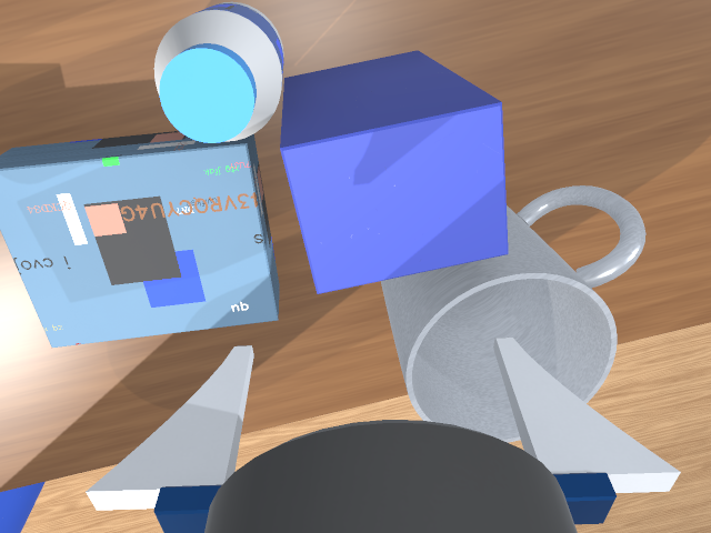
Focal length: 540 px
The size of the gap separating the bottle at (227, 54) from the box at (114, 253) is 1 cm.
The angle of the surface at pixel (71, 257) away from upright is 90 deg.
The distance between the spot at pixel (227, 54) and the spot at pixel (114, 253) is 14 cm.
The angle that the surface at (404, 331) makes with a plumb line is 1 deg.
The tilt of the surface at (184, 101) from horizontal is 0 deg.
